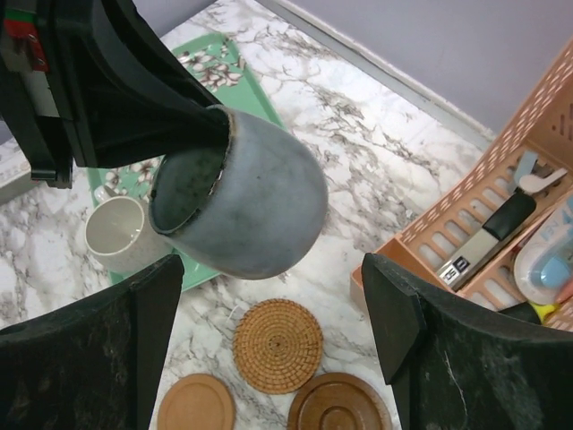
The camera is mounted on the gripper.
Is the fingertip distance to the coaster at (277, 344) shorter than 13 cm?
no
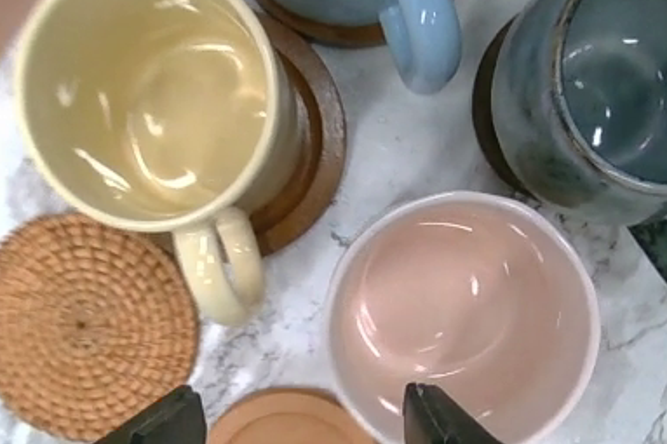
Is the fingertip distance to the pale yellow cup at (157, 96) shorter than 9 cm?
no
